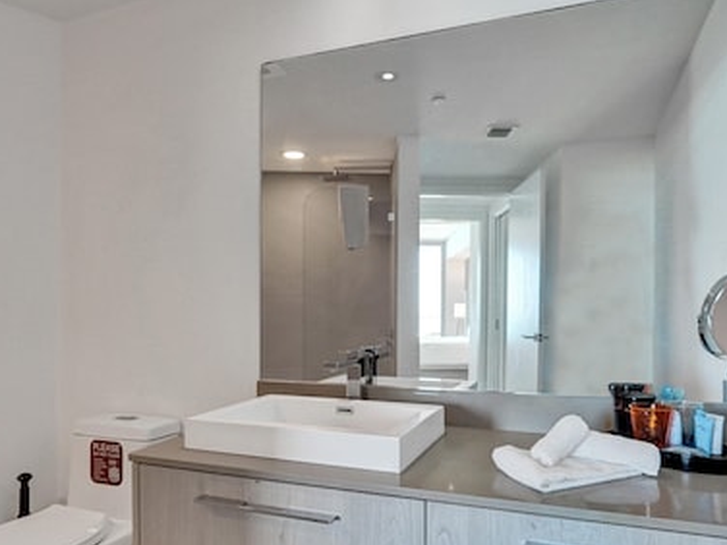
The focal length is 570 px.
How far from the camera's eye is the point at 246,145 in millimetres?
2070

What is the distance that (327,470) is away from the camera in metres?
1.29

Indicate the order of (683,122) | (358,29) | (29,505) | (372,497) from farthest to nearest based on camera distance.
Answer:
(29,505)
(358,29)
(683,122)
(372,497)

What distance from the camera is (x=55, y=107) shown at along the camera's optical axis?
248cm

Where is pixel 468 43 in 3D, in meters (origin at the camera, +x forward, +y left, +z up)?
(1.73, -0.32, 0.69)

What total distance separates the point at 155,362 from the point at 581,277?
1584 mm

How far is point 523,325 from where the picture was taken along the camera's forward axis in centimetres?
170

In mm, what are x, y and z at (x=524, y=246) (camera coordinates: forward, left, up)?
(1720, -489, 78)

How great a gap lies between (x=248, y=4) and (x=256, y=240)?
84cm

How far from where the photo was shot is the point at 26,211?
2.40m

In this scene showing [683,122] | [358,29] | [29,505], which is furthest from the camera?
[29,505]

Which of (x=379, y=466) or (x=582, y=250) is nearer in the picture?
(x=379, y=466)

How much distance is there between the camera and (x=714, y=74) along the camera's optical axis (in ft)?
4.93

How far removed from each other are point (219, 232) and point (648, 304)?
4.72 feet

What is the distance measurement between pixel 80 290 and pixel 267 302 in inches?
36.7

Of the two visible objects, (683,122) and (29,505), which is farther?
(29,505)

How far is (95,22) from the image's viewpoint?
2413 millimetres

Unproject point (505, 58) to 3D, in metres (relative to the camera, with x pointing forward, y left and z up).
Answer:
(1.71, -0.43, 0.64)

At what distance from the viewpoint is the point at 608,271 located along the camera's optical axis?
5.27ft

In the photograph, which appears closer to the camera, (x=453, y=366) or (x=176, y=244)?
(x=453, y=366)

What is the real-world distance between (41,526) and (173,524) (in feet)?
2.33

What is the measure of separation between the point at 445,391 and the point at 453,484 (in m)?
0.57

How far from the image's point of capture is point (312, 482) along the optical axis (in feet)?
4.09
